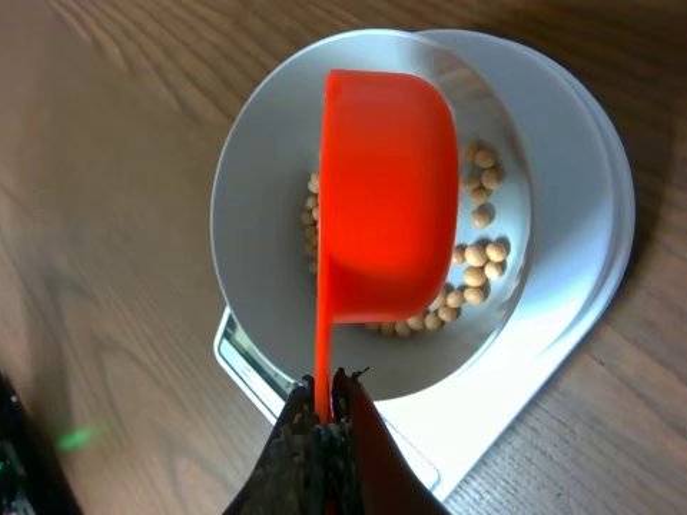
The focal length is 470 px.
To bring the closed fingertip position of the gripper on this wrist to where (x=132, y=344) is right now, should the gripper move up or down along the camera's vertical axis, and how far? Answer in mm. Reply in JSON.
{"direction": "down", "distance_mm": 34}

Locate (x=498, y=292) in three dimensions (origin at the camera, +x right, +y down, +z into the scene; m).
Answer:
(0.053, 0.012, 0.163)

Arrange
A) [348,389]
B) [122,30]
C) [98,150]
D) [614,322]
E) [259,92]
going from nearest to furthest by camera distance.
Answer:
[348,389] → [259,92] → [614,322] → [122,30] → [98,150]

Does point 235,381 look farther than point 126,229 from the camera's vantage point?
No

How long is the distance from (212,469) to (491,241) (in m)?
0.254

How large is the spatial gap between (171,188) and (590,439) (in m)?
0.285

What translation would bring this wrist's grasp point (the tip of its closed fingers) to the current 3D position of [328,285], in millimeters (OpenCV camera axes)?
(3, -29, 1)

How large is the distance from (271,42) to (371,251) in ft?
0.720

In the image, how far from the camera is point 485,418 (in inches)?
7.48

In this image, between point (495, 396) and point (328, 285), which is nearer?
point (328, 285)

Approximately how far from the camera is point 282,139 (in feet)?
0.604

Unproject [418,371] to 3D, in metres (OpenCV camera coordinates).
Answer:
(0.024, 0.037, 0.153)

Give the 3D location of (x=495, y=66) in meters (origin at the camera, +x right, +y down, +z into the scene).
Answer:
(0.053, -0.067, 0.164)

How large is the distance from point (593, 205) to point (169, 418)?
308 mm

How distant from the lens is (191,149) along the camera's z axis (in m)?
0.310

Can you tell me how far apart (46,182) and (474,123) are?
0.422 m

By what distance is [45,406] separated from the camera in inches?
17.41

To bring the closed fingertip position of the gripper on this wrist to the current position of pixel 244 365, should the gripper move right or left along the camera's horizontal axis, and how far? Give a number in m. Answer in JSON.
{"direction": "left", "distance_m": 0.052}

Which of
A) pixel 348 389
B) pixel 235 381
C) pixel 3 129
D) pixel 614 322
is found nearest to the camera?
pixel 348 389

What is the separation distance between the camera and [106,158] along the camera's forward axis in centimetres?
36.5

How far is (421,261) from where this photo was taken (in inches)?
3.87

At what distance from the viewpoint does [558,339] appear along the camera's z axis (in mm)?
171

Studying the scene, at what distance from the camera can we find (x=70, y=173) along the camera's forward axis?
1.300ft

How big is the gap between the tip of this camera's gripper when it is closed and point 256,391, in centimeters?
18.2

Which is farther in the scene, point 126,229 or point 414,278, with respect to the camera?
point 126,229

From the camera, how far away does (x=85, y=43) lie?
37.7 centimetres

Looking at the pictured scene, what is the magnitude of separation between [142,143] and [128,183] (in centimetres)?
3.5
